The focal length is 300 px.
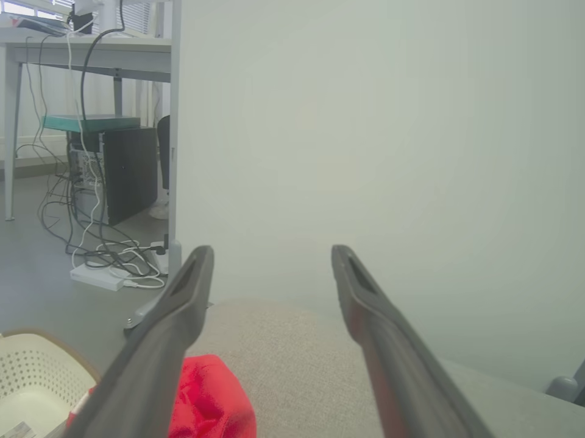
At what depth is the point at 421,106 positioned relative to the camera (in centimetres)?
54.2

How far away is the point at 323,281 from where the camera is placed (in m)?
0.698

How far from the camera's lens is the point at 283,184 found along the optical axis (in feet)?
2.216

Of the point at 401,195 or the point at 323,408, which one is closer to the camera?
the point at 323,408

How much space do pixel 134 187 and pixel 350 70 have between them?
1.430 m

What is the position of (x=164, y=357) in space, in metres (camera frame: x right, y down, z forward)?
(-0.029, 0.032, 0.065)

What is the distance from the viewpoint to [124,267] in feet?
3.516

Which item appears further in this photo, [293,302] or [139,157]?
[139,157]

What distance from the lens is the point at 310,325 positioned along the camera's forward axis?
15.76 inches

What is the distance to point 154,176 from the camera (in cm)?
179.3

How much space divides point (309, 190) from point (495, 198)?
0.340 meters

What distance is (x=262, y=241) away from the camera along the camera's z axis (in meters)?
0.733

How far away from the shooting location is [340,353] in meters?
0.348

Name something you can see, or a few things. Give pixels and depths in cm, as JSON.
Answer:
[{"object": "red cloth", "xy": [210, 395], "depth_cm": 17.2}]

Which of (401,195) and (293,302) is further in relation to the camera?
(293,302)

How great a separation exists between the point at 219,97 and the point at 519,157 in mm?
593

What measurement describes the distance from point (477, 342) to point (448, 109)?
1.501 ft

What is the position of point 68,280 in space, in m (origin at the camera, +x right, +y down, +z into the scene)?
(-0.791, 0.218, 0.993)
